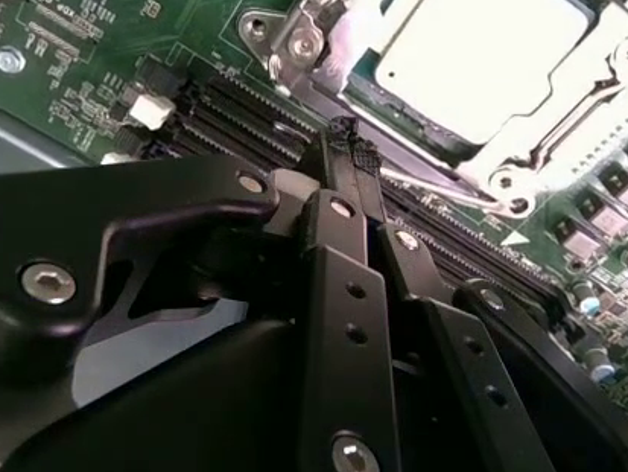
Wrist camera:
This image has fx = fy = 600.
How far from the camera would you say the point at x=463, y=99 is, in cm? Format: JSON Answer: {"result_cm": 15.7}
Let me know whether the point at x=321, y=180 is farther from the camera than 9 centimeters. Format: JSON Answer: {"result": true}
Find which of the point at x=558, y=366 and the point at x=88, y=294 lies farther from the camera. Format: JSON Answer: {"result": "point at x=558, y=366"}
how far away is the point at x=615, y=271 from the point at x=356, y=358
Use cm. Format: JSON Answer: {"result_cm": 15.0}
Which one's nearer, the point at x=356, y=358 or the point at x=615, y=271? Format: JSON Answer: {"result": "point at x=356, y=358"}
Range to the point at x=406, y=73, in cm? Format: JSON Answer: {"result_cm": 15.4}
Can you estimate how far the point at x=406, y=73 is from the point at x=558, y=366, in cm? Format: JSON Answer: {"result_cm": 8.2}
